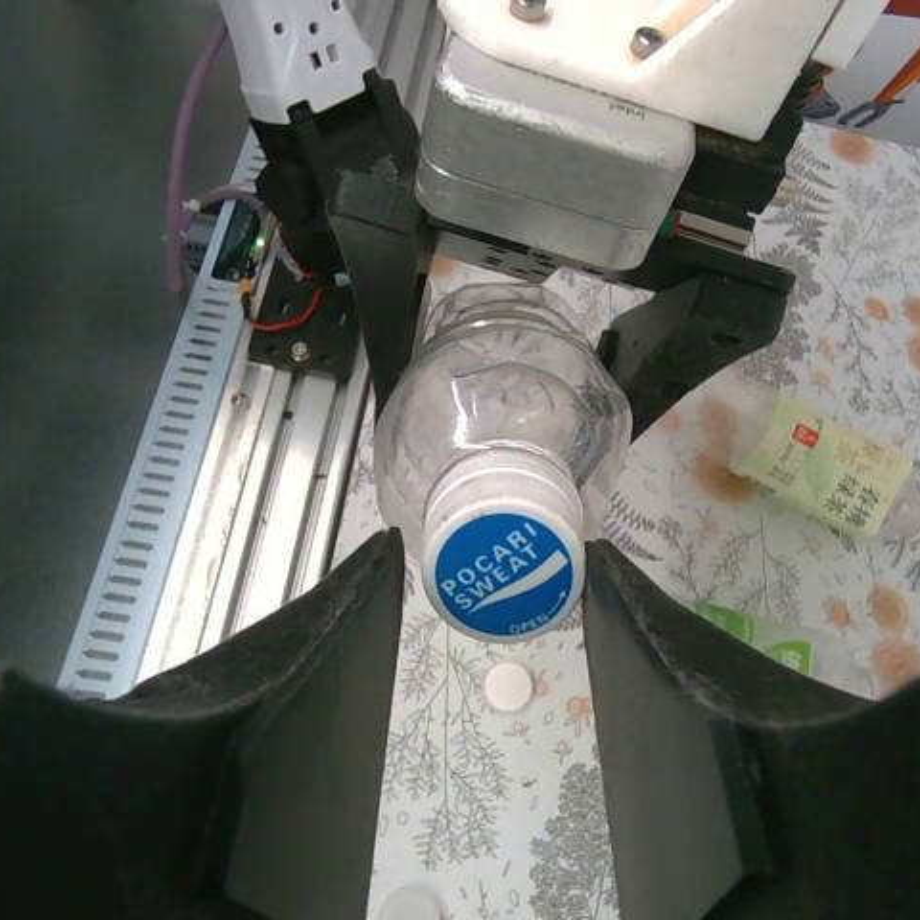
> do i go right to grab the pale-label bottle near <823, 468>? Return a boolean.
True
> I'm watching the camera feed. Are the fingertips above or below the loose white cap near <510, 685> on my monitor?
Above
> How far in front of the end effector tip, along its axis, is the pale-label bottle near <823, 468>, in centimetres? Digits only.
22.9
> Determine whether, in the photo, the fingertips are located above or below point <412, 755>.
Above
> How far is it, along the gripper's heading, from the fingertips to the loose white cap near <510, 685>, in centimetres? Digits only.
10.4
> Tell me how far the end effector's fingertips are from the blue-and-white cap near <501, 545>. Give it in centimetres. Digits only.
1.9
